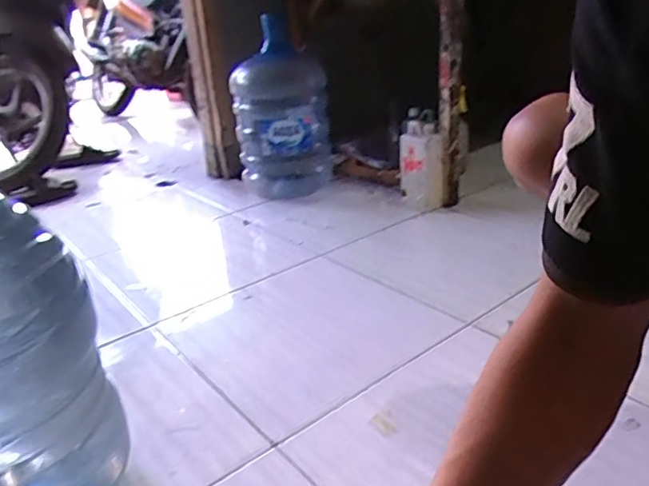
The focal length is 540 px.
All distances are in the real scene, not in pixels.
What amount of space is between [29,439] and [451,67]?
3.518ft

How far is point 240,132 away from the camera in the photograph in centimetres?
141.2

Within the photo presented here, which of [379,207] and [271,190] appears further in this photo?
[271,190]

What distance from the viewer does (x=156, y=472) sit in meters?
0.652

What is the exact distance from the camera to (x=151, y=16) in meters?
2.001

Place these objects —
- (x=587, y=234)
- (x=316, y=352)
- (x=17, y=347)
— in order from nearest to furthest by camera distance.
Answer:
1. (x=587, y=234)
2. (x=17, y=347)
3. (x=316, y=352)

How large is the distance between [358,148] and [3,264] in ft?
4.101

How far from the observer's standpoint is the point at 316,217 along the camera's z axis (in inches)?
52.19

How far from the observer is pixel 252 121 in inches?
55.80

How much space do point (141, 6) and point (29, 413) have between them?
1831 millimetres

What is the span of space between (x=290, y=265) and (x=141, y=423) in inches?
18.81

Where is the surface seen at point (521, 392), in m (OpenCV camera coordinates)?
(0.130, 0.098, 0.355)

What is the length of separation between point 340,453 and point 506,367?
0.367 metres

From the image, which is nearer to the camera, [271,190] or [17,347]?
[17,347]

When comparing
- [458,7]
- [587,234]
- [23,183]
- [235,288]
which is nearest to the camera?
[587,234]

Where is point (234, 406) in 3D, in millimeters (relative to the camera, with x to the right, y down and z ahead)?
(-130, 237, 779)

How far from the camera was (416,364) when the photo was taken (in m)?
0.819

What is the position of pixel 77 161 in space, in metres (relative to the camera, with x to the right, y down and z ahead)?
(-0.784, -0.260, 1.705)

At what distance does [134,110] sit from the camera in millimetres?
2467

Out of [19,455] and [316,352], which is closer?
[19,455]

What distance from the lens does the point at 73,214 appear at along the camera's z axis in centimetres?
138.1

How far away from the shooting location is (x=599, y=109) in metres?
0.278

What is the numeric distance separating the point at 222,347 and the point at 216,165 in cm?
79.6
